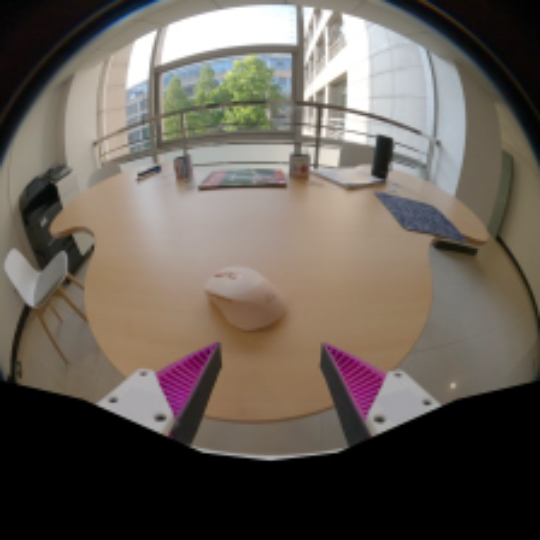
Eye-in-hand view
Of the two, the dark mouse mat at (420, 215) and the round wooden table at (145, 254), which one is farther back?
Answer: the dark mouse mat
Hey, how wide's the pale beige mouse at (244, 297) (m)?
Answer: 0.090 m
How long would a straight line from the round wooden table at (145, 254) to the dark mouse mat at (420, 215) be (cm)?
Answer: 73.8 cm
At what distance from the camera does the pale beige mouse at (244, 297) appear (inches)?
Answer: 9.1 in
